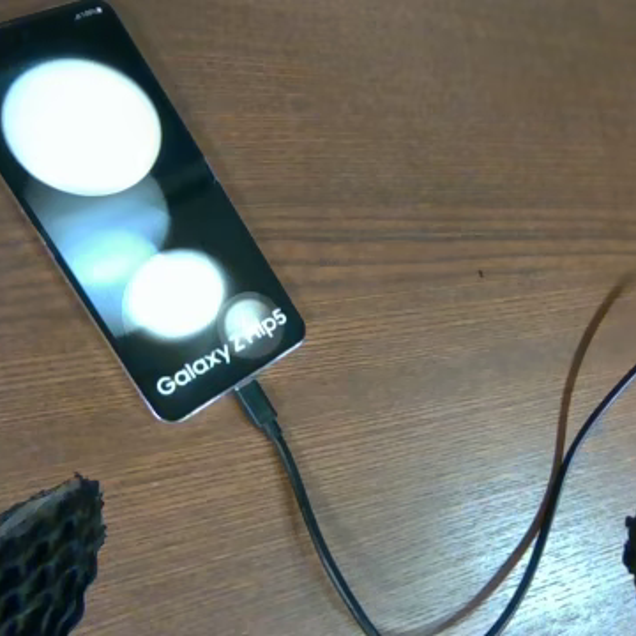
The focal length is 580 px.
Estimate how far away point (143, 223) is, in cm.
22.8
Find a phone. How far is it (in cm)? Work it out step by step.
Location: (52, 87)
Endpoints: (43, 241), (195, 144)
Size in pixels = sqrt((195 - 43)**2 + (241 - 144)**2) = 180 px
True size ~ 7.1 cm
Distance = focal length * true size / size in pixels = 580 * 7.1 / 180 = 22.9 cm
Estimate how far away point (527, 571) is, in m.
0.286
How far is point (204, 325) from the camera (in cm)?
23.2
